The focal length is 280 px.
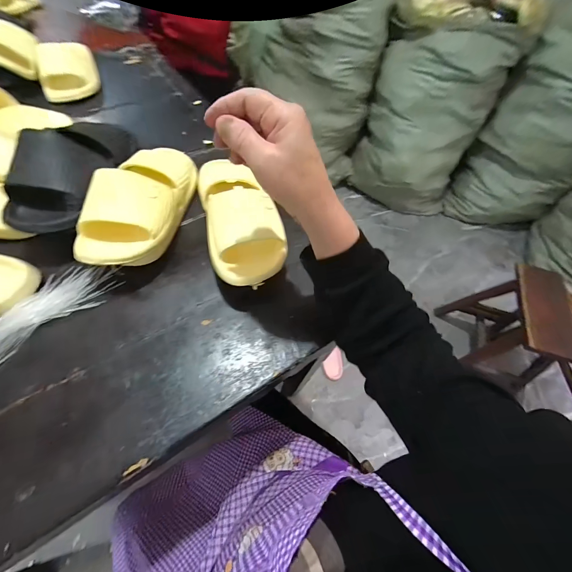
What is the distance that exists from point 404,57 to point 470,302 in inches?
48.56

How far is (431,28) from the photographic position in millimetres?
1315

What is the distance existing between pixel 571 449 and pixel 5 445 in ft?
1.633

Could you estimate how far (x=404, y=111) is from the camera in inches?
58.14

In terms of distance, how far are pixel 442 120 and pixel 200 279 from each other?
1596 millimetres

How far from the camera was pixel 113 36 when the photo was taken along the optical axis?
2.719ft

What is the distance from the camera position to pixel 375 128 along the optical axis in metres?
1.636

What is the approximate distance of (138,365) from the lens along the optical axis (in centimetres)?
33.0

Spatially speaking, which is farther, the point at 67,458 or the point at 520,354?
the point at 520,354

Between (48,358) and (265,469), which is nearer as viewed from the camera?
(48,358)

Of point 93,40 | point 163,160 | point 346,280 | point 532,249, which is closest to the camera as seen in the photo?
point 346,280

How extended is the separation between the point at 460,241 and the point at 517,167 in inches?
18.03

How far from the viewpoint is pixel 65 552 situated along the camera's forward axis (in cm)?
89.8

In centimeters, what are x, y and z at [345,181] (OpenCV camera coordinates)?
(42.6, -74.7, 201.2)

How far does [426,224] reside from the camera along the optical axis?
186.0 centimetres

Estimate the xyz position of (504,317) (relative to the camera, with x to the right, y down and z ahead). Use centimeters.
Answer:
(95.6, 13.8, 122.6)

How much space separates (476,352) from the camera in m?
1.400

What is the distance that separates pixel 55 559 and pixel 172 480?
70.1cm

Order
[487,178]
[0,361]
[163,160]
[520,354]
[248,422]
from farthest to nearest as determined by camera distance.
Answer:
[487,178] → [520,354] → [248,422] → [163,160] → [0,361]

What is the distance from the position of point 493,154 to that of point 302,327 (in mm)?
1830

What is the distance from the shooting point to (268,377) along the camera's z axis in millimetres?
339

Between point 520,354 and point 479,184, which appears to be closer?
point 520,354

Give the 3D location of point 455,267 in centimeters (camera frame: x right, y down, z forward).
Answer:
(104.6, -11.6, 173.4)
